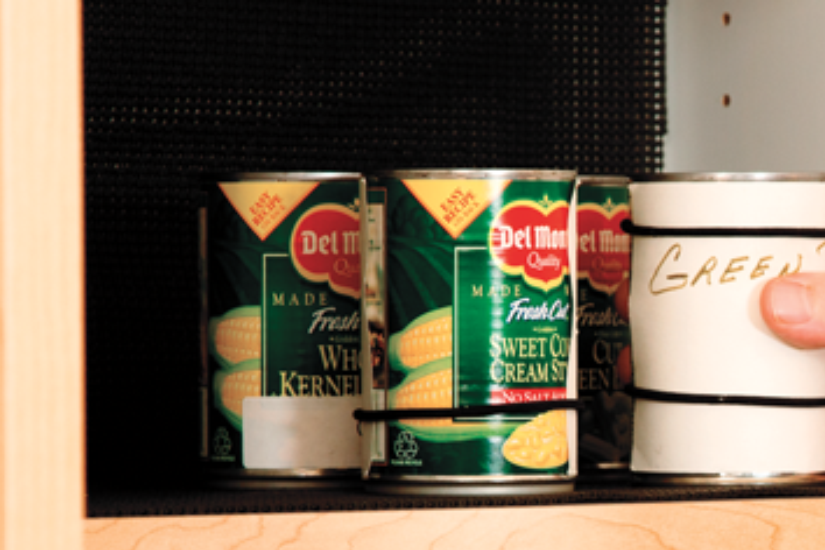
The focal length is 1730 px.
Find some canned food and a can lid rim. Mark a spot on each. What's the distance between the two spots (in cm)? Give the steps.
Canned food: at (476, 334), depth ≈ 60.6 cm
Can lid rim: at (478, 175), depth ≈ 60.5 cm
Offset in the image plane ≈ 5.5 cm
Depth offset = 60.6 − 60.5 = 0.1 cm
Distance = √(offset in the image plane² + depth offset²) = √(5.5² + 0.1²) = 5.5 cm
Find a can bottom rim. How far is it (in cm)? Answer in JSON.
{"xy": [732, 478], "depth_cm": 63.3}
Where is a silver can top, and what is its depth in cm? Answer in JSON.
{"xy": [737, 178], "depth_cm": 63.2}
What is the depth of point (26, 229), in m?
0.411
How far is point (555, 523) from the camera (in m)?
0.582
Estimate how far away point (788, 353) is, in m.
0.637
